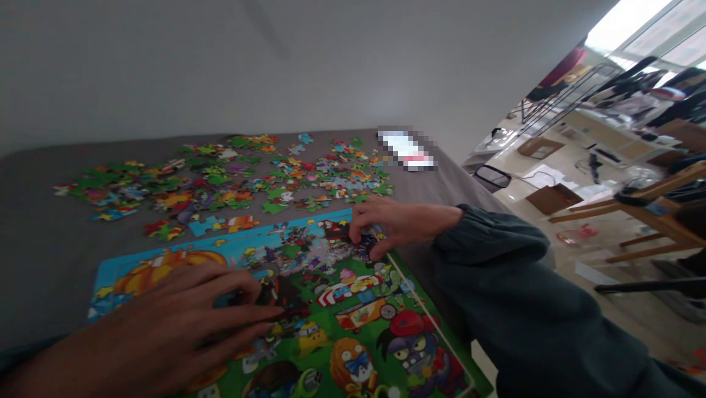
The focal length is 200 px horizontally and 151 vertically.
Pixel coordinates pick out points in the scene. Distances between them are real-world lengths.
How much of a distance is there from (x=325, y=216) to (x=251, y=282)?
0.145 m

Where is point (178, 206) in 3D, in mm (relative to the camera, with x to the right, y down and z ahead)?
(-222, 14, 268)

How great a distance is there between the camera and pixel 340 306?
0.208 metres

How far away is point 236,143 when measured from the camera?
37.1 centimetres

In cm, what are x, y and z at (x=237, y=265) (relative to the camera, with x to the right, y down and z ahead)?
(-13.0, 10.2, 22.8)

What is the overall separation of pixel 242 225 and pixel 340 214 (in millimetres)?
132

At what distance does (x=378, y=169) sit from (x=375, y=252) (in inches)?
8.75

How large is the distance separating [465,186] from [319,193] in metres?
0.300

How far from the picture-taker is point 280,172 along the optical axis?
0.342m

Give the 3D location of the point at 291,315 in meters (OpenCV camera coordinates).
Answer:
(-0.061, 0.156, 0.195)

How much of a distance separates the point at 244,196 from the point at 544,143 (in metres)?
2.938

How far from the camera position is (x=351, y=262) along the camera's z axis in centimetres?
24.7

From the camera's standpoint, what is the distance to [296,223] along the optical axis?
27.8cm

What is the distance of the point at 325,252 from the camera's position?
25.2 cm

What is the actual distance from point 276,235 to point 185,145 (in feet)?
0.850

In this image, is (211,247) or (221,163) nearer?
(211,247)

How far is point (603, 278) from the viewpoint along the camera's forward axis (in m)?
1.071

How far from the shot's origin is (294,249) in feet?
0.820

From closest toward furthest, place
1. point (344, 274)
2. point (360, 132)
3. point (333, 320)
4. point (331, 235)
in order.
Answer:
point (333, 320)
point (344, 274)
point (331, 235)
point (360, 132)

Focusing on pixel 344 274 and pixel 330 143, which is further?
pixel 330 143

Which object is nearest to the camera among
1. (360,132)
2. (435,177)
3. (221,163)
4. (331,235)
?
(331,235)

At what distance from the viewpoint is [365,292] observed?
22.2 cm

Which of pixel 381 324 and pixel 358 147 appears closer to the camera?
pixel 381 324
